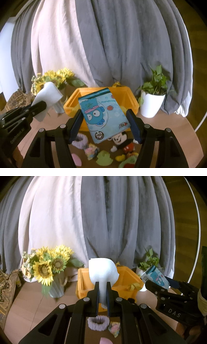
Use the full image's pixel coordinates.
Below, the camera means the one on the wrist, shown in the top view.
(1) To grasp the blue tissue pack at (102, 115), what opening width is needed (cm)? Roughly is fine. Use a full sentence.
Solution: The real-world width of the blue tissue pack at (102, 115) is close to 5 cm.
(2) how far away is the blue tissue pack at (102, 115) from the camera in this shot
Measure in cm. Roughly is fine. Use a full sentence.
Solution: From the lens, the blue tissue pack at (102, 115) is about 10 cm away.
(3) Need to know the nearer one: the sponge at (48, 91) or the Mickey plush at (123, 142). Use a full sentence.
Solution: Between the sponge at (48, 91) and the Mickey plush at (123, 142), the one that comes first in depth is the sponge.
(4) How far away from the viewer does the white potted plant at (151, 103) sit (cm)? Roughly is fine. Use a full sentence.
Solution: The white potted plant at (151, 103) has a depth from the camera of 33 cm.
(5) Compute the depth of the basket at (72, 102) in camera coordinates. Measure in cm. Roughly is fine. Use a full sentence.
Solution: Looking through the camera, the basket at (72, 102) is about 34 cm away.
